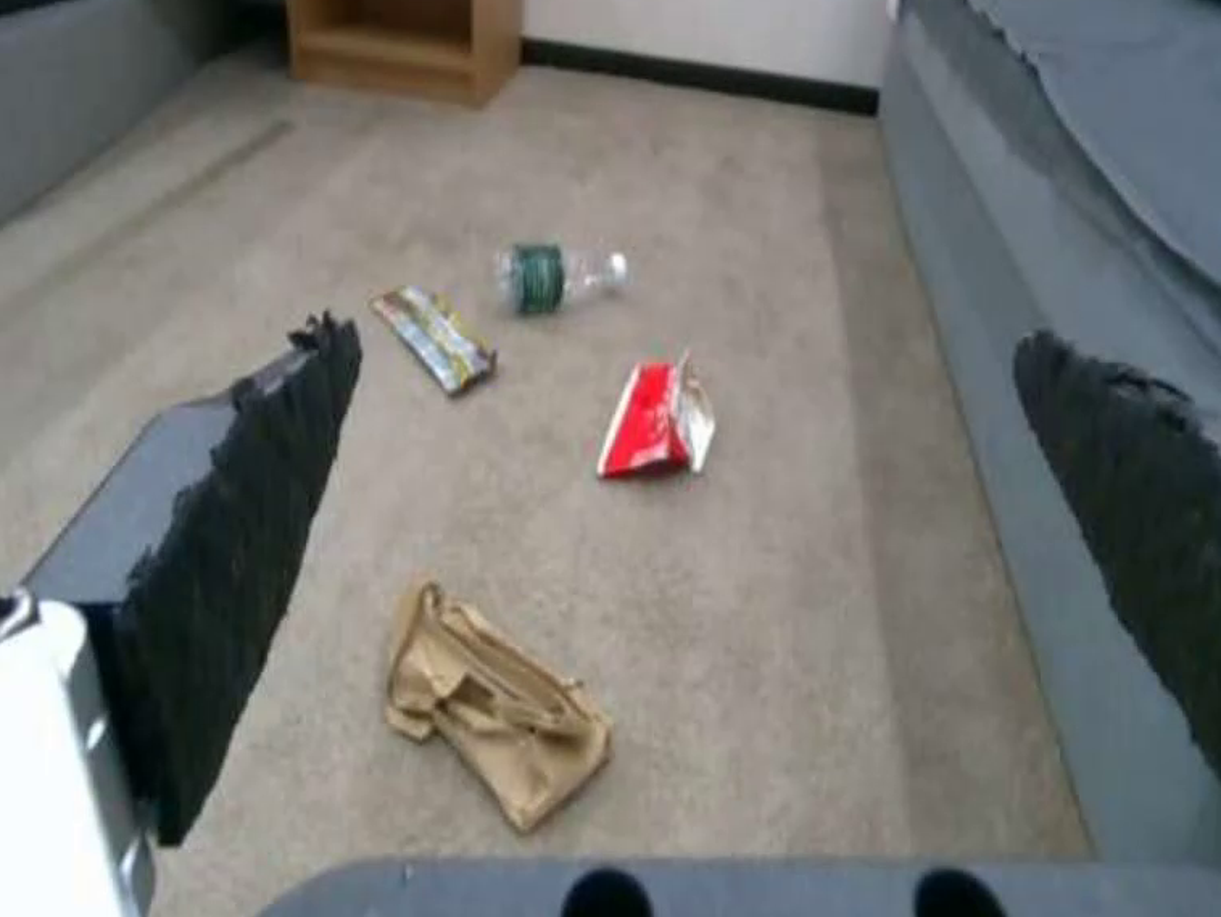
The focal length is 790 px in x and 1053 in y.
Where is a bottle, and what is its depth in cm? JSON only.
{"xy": [537, 279], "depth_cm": 95.1}
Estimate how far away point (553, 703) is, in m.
0.514
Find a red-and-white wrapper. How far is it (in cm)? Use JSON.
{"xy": [666, 424], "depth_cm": 77.5}
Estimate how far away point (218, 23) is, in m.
1.689
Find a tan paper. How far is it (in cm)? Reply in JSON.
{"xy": [527, 726], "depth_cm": 51.2}
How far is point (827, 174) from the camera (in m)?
1.453
